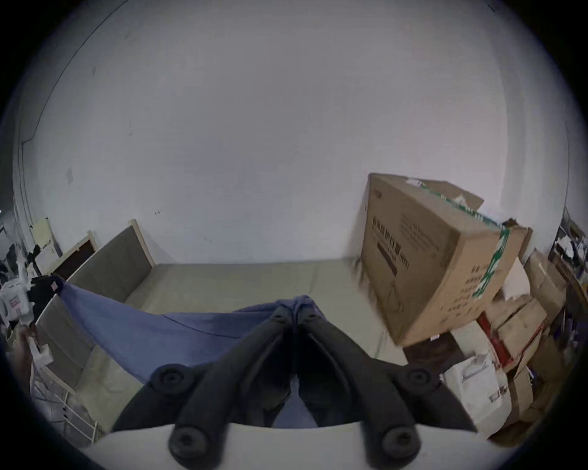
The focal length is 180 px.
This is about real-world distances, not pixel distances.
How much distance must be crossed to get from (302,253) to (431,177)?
89.9cm

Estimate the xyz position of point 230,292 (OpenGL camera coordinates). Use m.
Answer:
(-0.326, -0.298, -0.834)

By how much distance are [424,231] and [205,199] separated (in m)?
0.988

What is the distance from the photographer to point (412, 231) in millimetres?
486

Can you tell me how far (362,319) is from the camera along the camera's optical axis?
2.146 feet

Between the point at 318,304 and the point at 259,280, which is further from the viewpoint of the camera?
the point at 259,280

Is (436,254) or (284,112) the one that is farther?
(284,112)

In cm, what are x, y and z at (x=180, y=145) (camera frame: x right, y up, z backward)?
(-59.5, 47.0, -71.7)

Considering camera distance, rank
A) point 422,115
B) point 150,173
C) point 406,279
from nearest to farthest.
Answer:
point 406,279, point 422,115, point 150,173

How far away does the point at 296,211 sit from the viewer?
90.8cm

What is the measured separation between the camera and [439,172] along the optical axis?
75.1 cm

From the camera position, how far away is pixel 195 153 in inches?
29.35

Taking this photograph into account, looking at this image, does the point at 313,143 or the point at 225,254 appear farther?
the point at 225,254

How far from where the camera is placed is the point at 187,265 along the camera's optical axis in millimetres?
1060

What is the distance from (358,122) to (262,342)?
890mm

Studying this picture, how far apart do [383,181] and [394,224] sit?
0.658 ft

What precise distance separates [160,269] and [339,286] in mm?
1211

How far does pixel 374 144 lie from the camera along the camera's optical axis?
72.2 centimetres

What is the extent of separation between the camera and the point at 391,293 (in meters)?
0.621

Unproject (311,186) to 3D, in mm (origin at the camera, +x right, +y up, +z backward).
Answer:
(88, 237, -842)

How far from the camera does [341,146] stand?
739 millimetres

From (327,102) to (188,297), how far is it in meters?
1.193

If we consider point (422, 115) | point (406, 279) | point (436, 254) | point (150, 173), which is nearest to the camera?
point (436, 254)
